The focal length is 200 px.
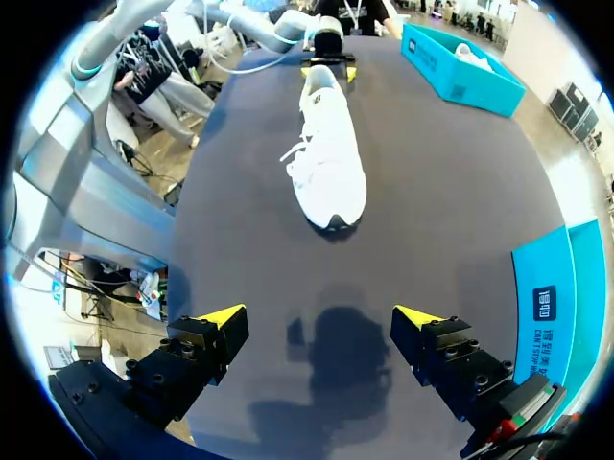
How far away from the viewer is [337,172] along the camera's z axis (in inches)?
9.54

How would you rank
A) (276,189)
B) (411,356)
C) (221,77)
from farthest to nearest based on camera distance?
1. (221,77)
2. (276,189)
3. (411,356)

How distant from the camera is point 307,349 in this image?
24.6 cm

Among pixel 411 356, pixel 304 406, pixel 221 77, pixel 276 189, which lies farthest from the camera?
pixel 221 77

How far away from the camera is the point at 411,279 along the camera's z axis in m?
0.259

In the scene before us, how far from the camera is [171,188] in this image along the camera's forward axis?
2.968ft

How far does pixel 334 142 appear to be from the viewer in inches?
9.69

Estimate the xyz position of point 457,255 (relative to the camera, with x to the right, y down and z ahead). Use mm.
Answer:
(211, 31, 259)

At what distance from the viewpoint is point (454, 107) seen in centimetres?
35.8

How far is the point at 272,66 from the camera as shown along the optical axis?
49.6 cm

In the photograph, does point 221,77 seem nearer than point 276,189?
No

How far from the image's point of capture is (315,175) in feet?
0.802

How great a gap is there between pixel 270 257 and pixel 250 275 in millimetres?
41

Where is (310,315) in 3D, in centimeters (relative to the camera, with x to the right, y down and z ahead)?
(-1.4, 11.0, 26.1)

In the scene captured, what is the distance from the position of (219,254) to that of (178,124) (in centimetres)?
180.1

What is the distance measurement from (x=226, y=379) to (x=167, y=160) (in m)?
2.189

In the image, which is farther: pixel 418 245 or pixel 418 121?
pixel 418 121

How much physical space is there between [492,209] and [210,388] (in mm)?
597

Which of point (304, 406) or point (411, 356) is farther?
point (304, 406)

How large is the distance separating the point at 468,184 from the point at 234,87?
0.695 m

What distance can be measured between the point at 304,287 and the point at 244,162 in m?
0.263

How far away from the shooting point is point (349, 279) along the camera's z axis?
270 millimetres

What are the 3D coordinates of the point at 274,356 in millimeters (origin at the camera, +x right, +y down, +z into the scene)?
(-65, 172, 247)
